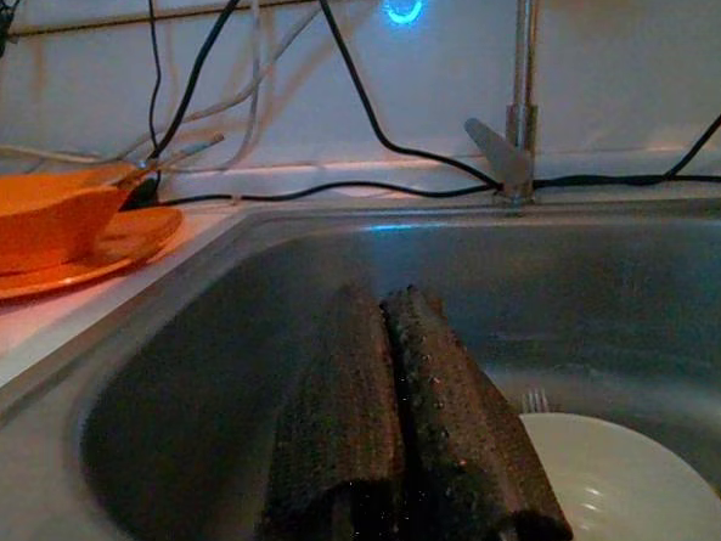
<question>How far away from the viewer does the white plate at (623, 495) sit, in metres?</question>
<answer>0.328</answer>
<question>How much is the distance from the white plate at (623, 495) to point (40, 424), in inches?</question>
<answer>13.7</answer>
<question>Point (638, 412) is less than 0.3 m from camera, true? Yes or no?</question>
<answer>No</answer>
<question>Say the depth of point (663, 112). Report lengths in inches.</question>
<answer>18.6</answer>
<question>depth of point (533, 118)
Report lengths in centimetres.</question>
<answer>44.4</answer>
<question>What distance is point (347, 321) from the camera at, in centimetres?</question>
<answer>7.6</answer>
